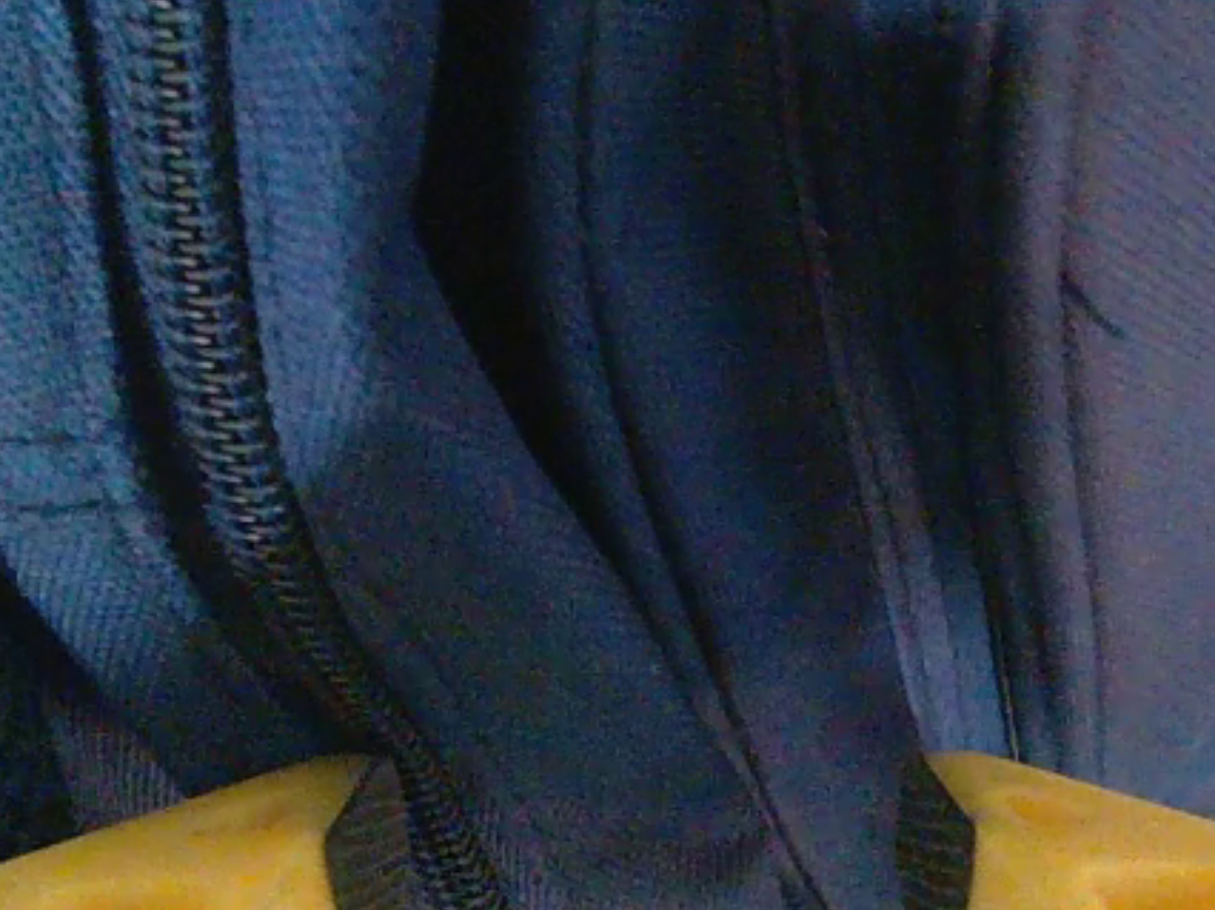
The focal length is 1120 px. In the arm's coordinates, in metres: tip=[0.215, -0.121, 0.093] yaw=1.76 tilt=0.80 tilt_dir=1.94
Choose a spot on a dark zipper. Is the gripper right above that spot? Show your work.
Dark zipper: at (186, 241)
Where the gripper would land: (604, 774)
Gap right in the image ≈ -0.028 m
Gap up in the image ≈ 0.051 m
Image right, in the arm's axes = (cos(yaw), sin(yaw)) = (cos(1.76), sin(1.76)) = (-0.188, 0.982)
Image up, in the arm's axes = (-sin(yaw), cos(yaw)) = (-0.982, -0.188)
Move = gap right × image right + gap up × image up = -0.028 × (-0.188, 0.982) + 0.051 × (-0.982, -0.188) = (-0.045, -0.037) m
Goal = tip + move = (0.215, -0.121) + (-0.045, -0.037) = (0.170, -0.158) m
Distance to move = √((-0.045)² + (-0.037)²) = 0.058 m
Lined up (within 0.02 m)? 0.058 ≥ 0.02, so no
